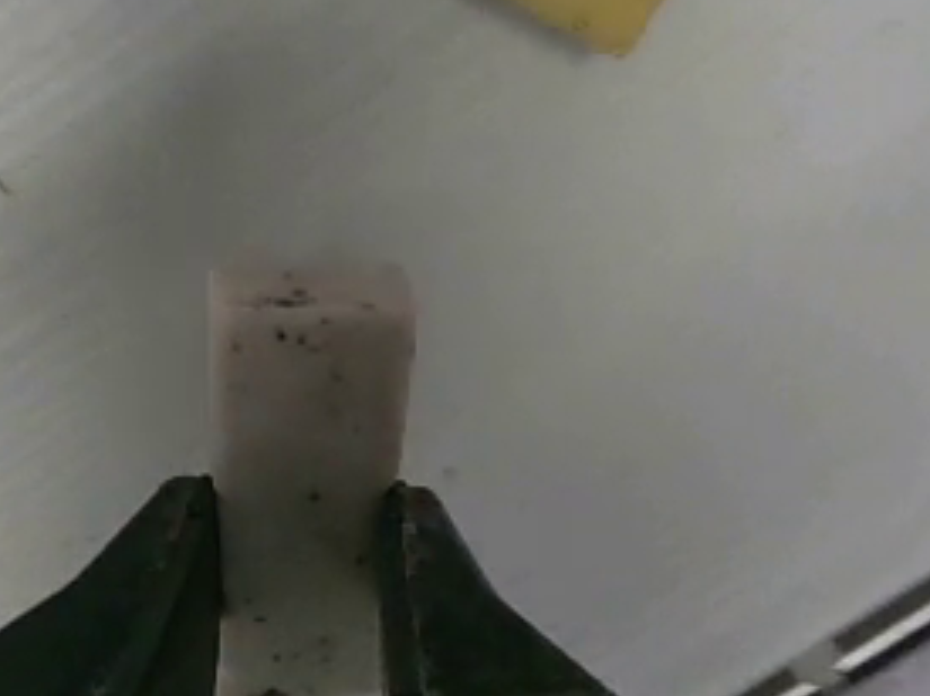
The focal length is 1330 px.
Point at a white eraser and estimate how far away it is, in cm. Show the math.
Pixel: (312, 342)
Edge pixels: (218, 486), (387, 486)
Apparent size = 387 - 218 = 169 px
True size ≈ 1.8 cm
Distance = focal length * true size / apparent size = 1330 * 1.8 / 169 = 14.2 cm
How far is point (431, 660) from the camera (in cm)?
9.2
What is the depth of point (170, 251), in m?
0.16
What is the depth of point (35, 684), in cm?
8.8
